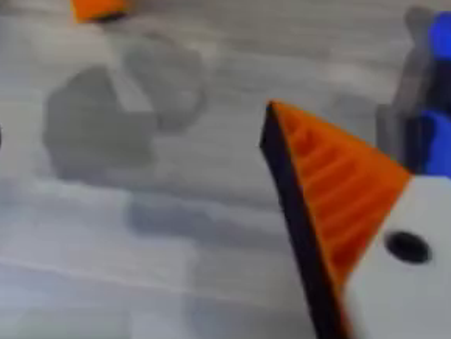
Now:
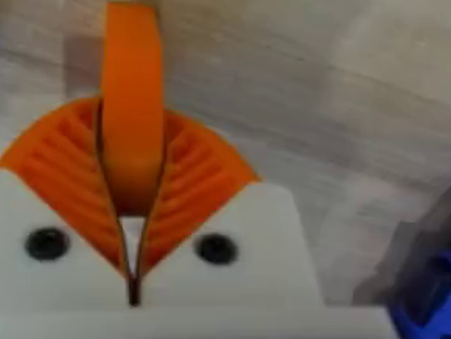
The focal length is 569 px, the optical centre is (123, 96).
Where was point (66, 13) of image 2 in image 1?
out of view
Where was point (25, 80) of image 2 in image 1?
[35, 30]
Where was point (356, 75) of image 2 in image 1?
out of view
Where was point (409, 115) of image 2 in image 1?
out of view
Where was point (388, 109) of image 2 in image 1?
out of view
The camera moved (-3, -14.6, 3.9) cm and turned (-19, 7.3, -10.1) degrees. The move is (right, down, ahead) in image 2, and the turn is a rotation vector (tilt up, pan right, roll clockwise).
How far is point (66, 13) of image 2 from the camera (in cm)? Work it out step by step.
Match in image 1: out of view, so can't triangulate
Depth ~ 23.7 cm
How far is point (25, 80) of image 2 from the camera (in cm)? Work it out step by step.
Match in image 1: (35, 30)
Lens distortion: small
With the camera's turn undone = (35, 30) rotated by (19, -7.3, 10.1) degrees = (-22, -206)
Shift in y = -206 - 80 = -286 px
Pixels from centre = -206 - 96 = -302 px
Depth = (focal length * move down - pixels from centre * move ahead) / shift = (569 * (-14.6) - (-302) * 3.9) / (-286) = (-8307.4 - (-1177.8)) / (-286) = -7129.6 / (-286) = 24.9 cm
